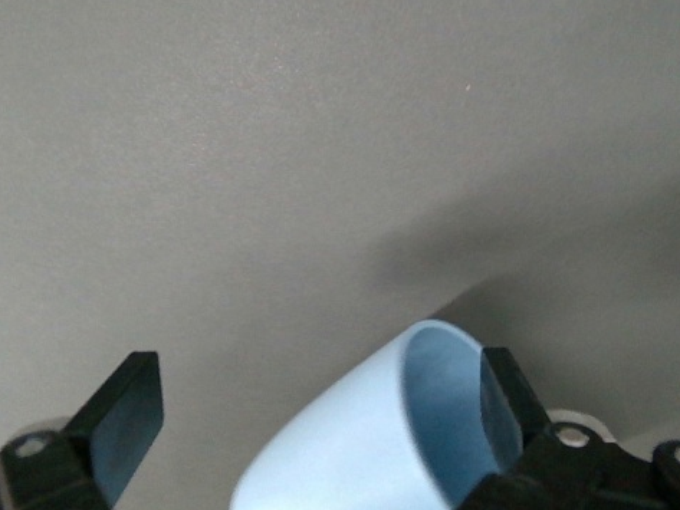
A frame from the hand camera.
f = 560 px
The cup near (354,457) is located 0.021 metres from the end effector's fingertips.
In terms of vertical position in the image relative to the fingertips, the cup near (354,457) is further down.
